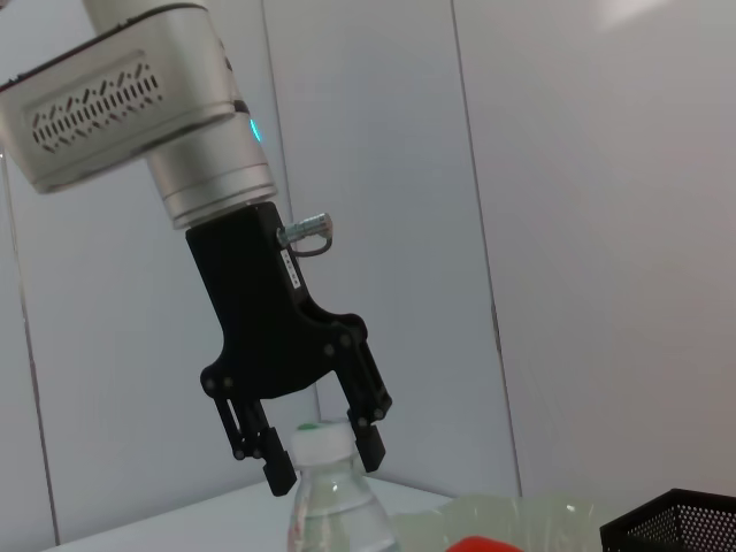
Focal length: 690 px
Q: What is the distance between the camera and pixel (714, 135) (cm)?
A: 49.8
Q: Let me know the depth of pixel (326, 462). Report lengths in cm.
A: 34.9
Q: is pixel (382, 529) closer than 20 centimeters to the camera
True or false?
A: False.
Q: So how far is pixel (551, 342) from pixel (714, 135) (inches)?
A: 8.9
